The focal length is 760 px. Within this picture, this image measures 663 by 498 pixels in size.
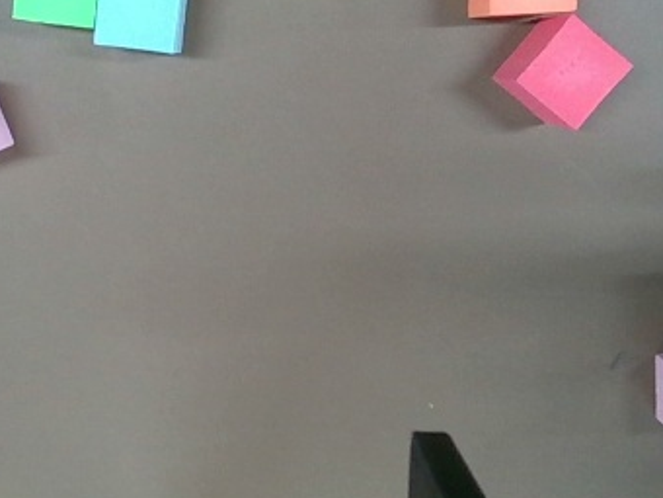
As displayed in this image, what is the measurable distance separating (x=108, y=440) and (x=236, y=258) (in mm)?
207

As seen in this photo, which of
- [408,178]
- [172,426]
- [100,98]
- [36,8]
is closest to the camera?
[36,8]

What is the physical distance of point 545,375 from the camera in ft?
2.277

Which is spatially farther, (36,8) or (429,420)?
(429,420)

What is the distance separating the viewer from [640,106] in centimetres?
63.8

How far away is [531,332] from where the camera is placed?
68.2cm

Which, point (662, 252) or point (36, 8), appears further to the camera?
point (662, 252)

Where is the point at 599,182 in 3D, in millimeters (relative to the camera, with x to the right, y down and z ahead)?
(219, -56, 652)

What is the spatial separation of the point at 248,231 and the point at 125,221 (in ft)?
0.342

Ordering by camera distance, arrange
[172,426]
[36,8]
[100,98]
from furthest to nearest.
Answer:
[172,426], [100,98], [36,8]

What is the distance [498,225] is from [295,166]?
177 millimetres

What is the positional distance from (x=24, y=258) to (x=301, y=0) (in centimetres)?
31.8

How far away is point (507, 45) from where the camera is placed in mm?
615

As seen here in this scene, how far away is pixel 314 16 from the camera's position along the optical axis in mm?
594

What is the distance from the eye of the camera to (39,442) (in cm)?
67.1

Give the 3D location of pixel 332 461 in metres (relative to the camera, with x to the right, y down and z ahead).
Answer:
(-0.001, 0.189, 0.699)

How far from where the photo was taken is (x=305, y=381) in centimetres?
67.6

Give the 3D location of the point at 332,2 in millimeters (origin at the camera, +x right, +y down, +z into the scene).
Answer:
(1, -196, 593)

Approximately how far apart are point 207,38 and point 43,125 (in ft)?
0.506

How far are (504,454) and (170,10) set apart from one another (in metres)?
0.479

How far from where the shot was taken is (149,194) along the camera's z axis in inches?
24.40

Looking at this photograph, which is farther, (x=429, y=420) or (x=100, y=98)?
(x=429, y=420)

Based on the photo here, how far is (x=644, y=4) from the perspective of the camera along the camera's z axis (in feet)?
2.021
